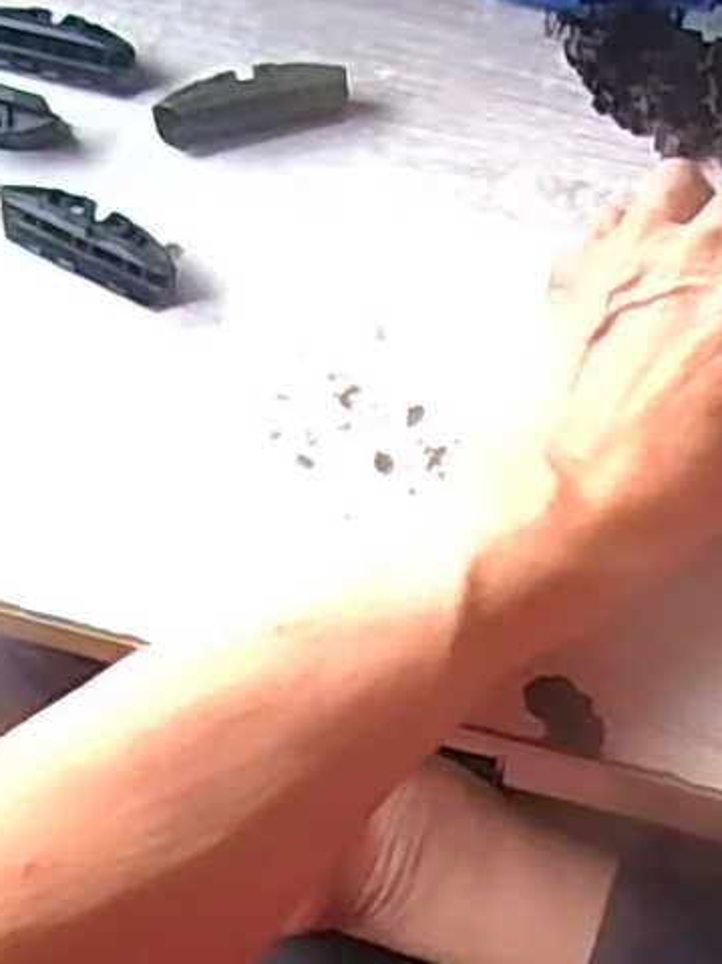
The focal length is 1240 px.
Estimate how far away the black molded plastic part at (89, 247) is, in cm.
43.4
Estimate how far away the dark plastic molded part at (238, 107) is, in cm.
46.4
